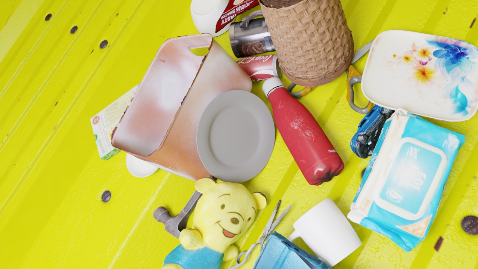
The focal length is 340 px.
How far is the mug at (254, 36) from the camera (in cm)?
75.1
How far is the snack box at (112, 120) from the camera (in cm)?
87.2
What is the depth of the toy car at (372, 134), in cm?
61.6
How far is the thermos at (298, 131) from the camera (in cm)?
66.3
